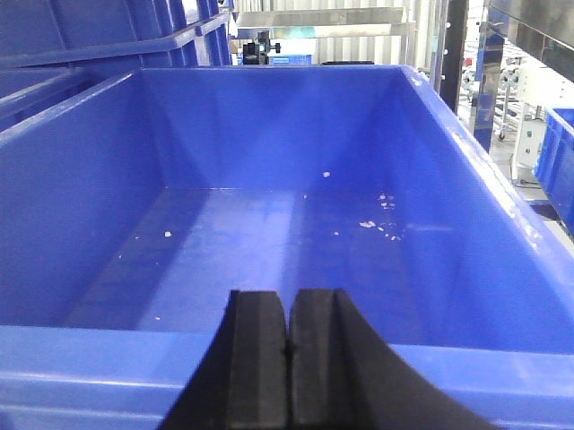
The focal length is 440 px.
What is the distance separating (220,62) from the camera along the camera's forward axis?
31.45 inches

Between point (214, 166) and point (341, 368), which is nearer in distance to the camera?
point (341, 368)

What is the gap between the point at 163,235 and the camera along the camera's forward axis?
0.523 meters

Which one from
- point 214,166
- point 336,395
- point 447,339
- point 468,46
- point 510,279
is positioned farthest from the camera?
point 468,46

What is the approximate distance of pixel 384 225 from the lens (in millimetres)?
525

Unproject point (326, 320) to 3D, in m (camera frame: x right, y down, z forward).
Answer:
(0.009, 0.026, 0.096)

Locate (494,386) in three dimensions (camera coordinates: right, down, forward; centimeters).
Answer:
(5.9, 5.3, 12.8)

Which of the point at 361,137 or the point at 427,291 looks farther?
the point at 361,137

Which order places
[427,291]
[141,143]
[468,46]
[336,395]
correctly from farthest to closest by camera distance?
[468,46] → [141,143] → [427,291] → [336,395]

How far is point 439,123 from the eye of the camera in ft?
1.149

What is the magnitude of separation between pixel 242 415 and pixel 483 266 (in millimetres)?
214

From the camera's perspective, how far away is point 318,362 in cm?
8.6

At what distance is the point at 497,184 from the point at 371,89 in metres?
0.322

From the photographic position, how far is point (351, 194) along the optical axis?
23.36 inches

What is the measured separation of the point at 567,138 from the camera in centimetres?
88.3

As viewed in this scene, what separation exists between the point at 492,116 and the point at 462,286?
0.722m

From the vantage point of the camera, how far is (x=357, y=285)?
433 mm

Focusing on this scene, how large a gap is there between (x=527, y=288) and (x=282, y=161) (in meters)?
0.427

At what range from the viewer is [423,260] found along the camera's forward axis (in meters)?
0.394

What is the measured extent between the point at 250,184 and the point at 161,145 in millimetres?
130

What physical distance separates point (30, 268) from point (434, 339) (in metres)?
0.322

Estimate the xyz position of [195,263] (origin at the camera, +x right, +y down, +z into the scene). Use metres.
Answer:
(-0.095, 0.067, 0.472)

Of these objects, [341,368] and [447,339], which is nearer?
[341,368]
